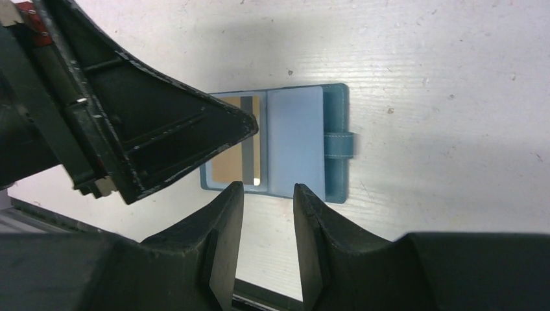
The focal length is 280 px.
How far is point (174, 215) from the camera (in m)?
0.34
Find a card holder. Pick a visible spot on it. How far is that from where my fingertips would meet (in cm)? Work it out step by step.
Where the fingertips would meet: at (267, 189), depth ≈ 14.9 cm
Card holder: at (298, 151), depth ≈ 24.5 cm
Ahead = object depth - fingertip depth = 24.5 - 14.9 = 9.6 cm
Right of the fingertips ≈ 2.5 cm
Down from the fingertips ≈ -2.1 cm
Distance = √(ahead² + right² + down²) = √(9.6² + 2.5² + (-2.1)²) = 10.1 cm
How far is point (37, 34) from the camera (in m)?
0.12
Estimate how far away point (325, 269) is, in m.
0.06
